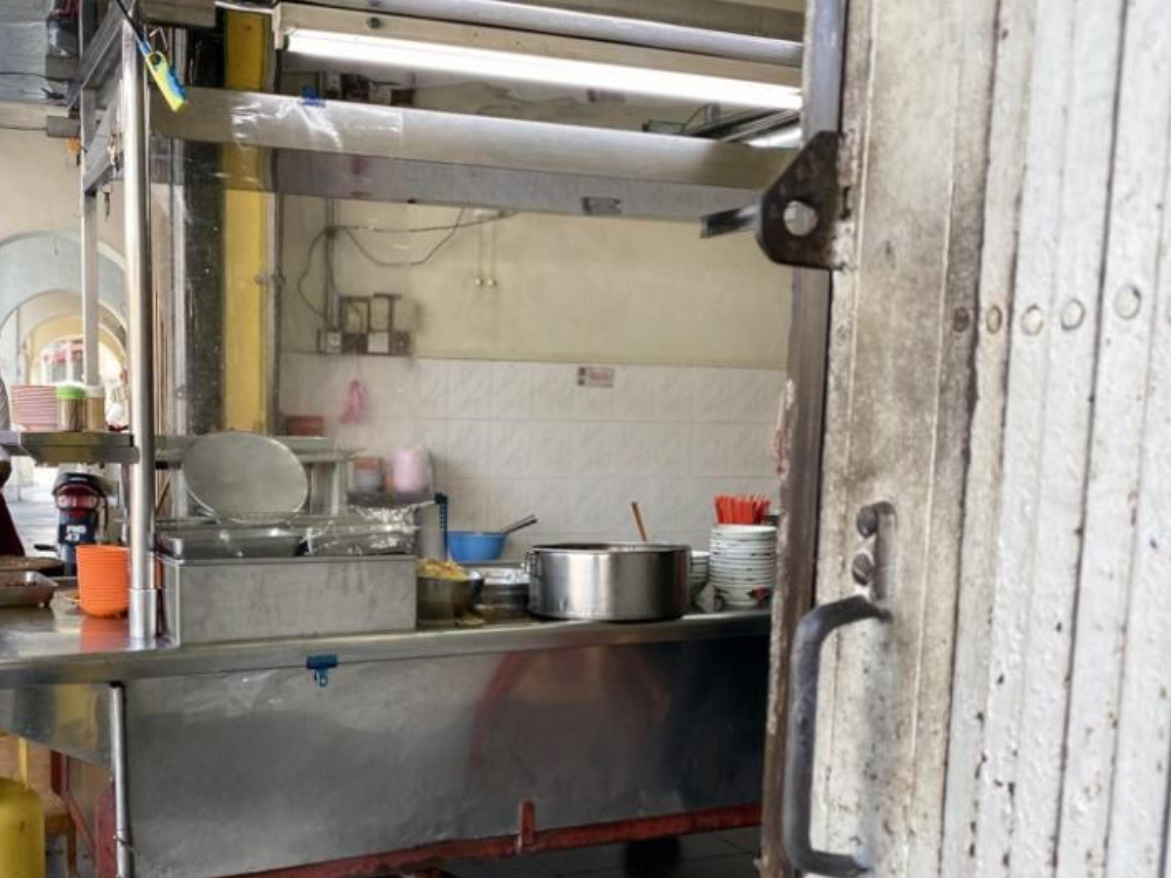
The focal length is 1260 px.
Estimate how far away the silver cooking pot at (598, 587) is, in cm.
312.5
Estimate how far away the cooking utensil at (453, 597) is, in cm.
314.8
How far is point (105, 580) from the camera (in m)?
3.090
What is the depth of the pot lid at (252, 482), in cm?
354.3
